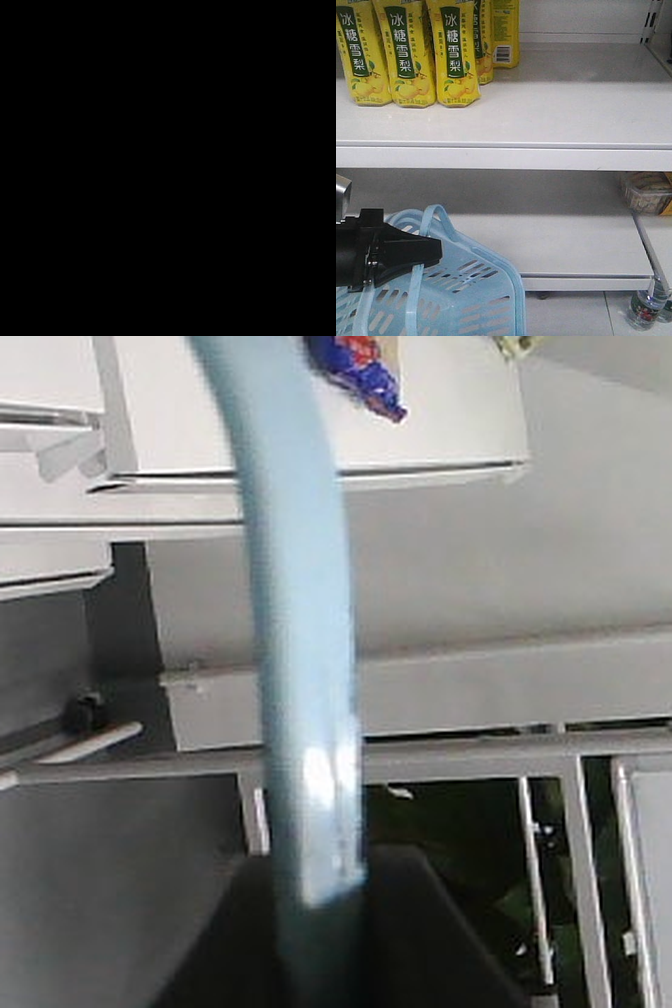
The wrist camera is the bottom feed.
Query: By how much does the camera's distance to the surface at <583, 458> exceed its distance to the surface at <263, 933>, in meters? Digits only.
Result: 1.33
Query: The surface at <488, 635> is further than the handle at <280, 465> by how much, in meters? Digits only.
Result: 1.42
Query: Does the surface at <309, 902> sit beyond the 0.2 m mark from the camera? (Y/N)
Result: N
